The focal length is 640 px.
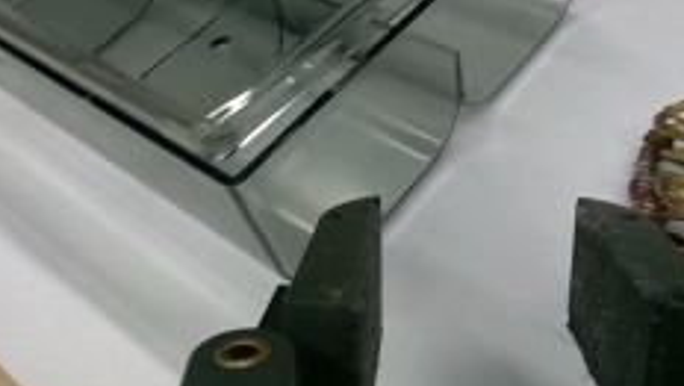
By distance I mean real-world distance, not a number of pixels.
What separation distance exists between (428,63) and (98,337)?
9.5cm

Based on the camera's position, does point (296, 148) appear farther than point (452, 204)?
No

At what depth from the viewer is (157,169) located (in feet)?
0.448

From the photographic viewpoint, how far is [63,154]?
0.191 metres

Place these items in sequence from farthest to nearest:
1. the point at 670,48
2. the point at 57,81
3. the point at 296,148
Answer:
the point at 670,48 → the point at 57,81 → the point at 296,148

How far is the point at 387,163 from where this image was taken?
13.9 centimetres

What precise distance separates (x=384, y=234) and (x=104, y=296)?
0.067m

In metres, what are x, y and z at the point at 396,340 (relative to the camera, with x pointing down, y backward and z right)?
(0.031, -0.132, 0.012)

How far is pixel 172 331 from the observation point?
146mm

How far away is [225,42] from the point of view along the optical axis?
0.175 m

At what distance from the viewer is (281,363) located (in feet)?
0.209

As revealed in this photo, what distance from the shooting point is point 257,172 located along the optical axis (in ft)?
0.354

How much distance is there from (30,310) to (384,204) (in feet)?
0.284

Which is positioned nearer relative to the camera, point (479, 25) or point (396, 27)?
point (396, 27)

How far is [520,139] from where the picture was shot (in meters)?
0.157

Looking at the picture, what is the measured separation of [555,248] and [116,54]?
149mm

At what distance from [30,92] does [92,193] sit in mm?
29

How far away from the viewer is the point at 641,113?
0.506 ft

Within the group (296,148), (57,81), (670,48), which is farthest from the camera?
(670,48)

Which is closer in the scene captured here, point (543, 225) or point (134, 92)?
point (134, 92)

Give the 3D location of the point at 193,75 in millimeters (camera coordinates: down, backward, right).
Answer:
(-30, -168, -37)

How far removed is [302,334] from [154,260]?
9.9 cm

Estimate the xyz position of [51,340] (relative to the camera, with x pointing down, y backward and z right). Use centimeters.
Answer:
(3.3, -15.2, -6.4)
